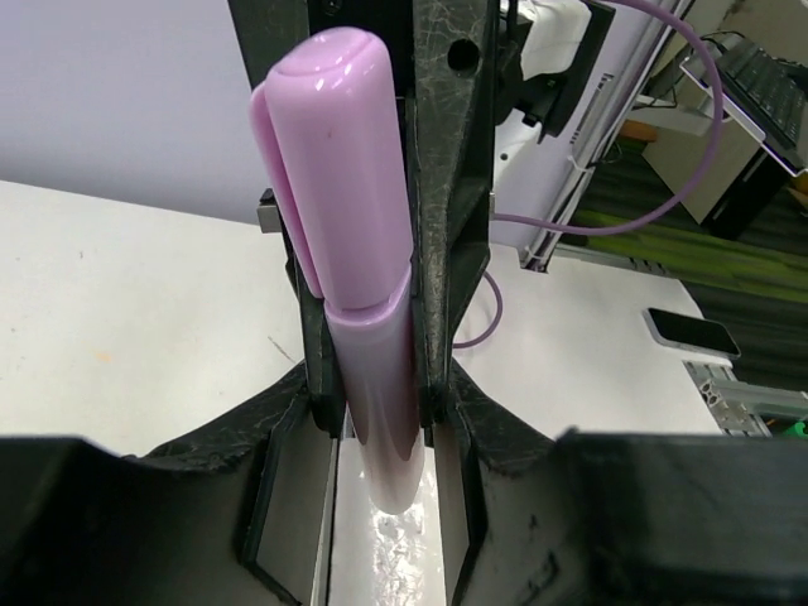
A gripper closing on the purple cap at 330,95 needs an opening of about 2 centimeters.
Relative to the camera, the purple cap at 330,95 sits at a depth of 7 centimeters.
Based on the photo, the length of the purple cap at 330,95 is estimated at 5 centimeters.
